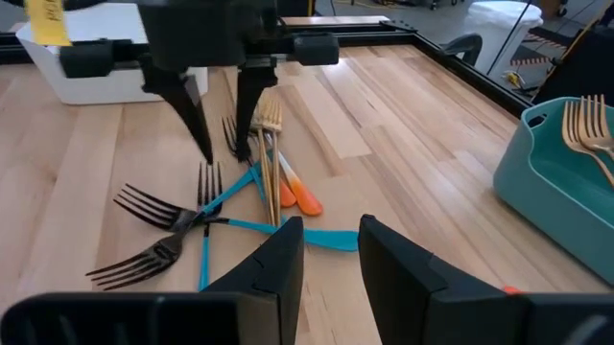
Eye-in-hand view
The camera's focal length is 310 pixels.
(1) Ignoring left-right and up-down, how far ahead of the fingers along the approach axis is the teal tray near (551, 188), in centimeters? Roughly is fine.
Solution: 14 centimeters
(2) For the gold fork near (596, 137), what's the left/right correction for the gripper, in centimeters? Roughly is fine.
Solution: right: 28 centimeters
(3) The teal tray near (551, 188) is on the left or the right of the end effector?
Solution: right
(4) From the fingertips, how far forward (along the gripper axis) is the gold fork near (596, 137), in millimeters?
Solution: 210 millimeters
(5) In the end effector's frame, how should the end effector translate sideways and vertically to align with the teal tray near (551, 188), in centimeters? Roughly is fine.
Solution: right: 19 centimeters; down: 5 centimeters
